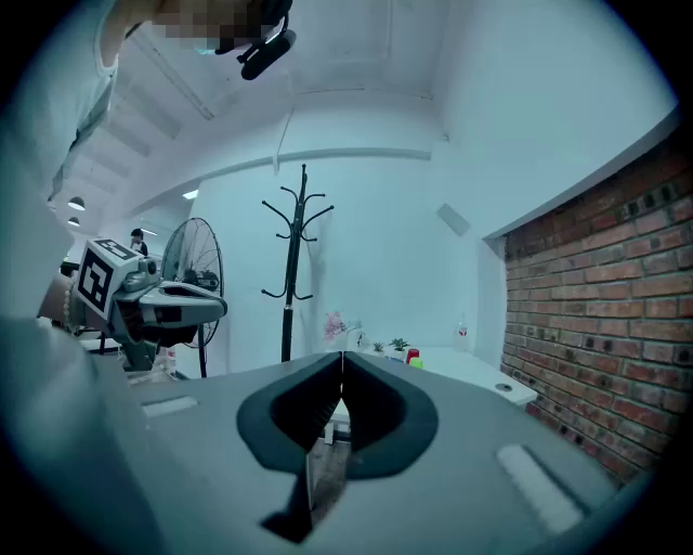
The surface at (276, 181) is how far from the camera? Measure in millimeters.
1167 millimeters
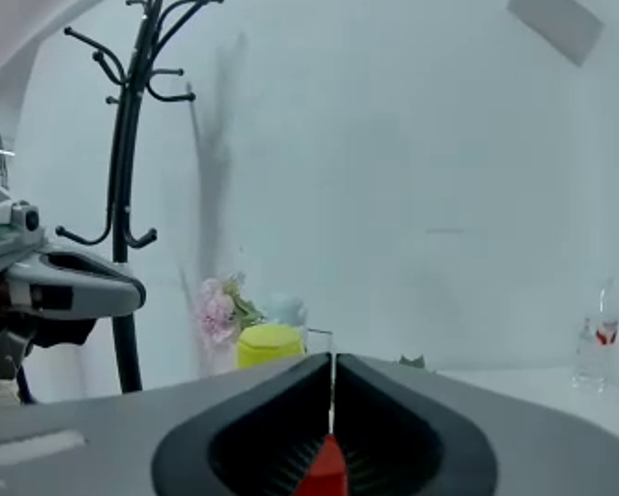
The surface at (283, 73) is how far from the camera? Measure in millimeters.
626 millimeters
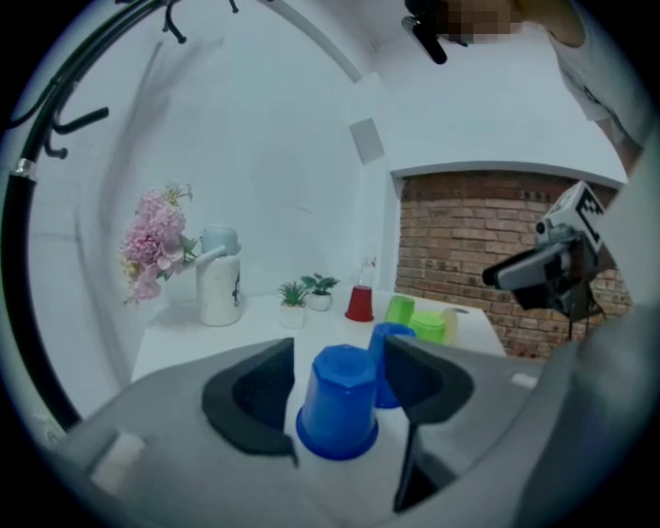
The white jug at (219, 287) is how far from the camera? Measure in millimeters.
229 millimeters
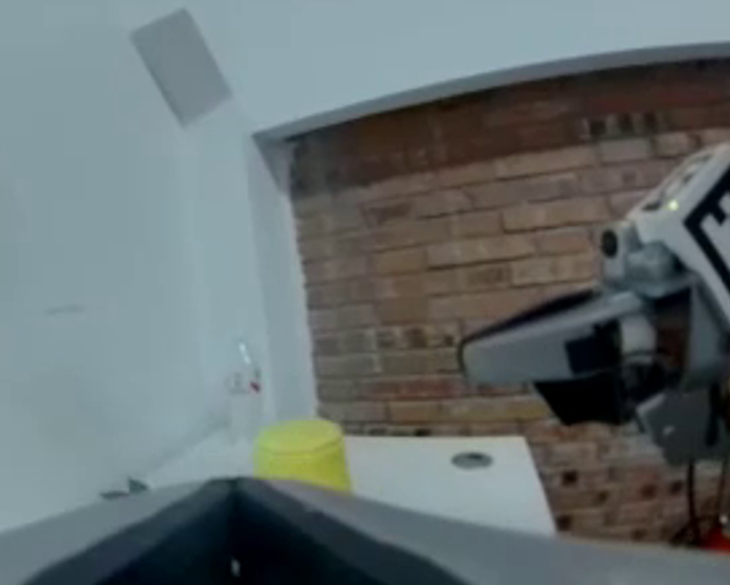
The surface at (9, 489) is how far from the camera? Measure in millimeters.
340 millimeters
